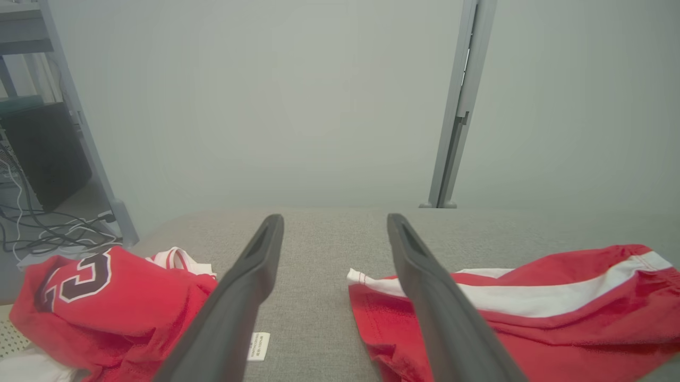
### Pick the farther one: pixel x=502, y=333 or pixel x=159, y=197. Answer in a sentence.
Pixel x=159, y=197 is further away.

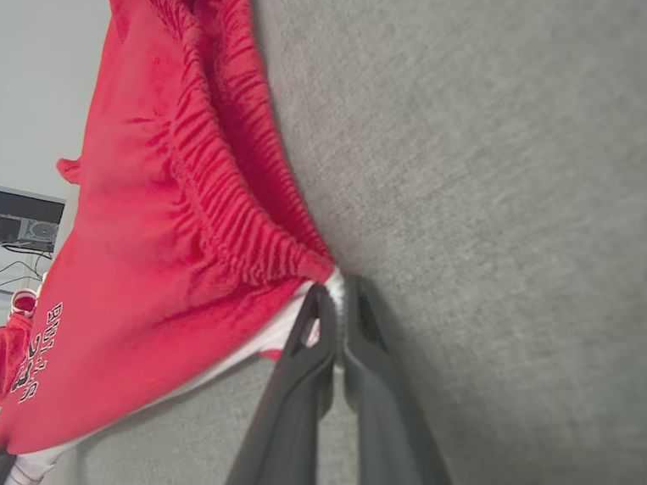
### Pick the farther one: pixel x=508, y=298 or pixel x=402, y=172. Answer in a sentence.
Pixel x=402, y=172 is further away.

